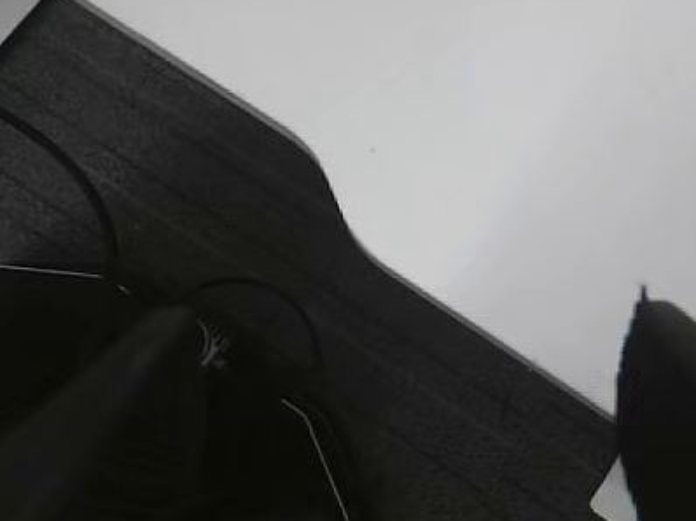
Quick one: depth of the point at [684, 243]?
About 30.0 cm from the camera.
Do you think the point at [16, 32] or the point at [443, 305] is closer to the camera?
The point at [443, 305] is in front.
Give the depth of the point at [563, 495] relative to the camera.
92.1 cm or so.
